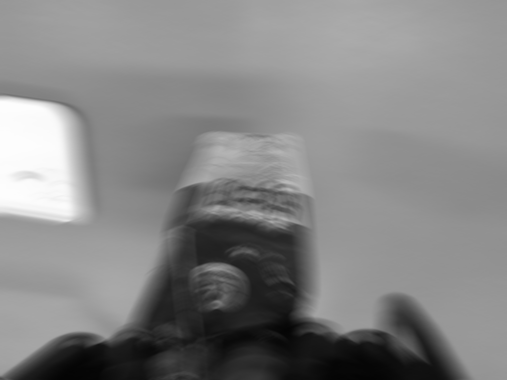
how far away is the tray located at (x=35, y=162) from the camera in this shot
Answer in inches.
Approx. 20.9 in.
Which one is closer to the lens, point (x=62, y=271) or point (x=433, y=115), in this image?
Point (x=433, y=115).
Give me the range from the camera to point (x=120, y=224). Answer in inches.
Approx. 22.6 in.
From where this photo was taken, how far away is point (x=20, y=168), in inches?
Approx. 21.3 in.
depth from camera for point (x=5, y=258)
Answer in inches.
Approx. 25.1 in.
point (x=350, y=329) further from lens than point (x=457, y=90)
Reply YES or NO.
YES.
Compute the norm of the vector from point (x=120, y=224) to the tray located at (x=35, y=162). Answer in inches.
Approx. 7.0 in.
